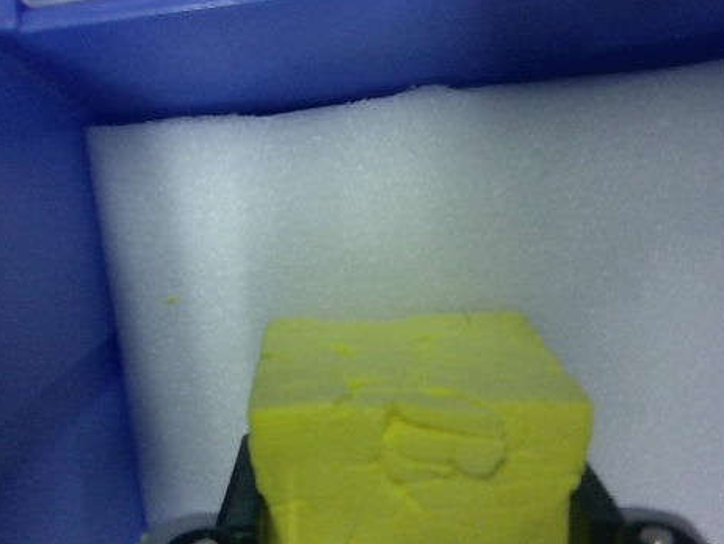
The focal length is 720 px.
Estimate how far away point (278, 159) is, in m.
0.177
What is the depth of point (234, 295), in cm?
18.1
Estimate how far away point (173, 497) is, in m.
0.187
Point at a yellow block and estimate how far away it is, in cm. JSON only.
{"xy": [417, 444], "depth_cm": 12.0}
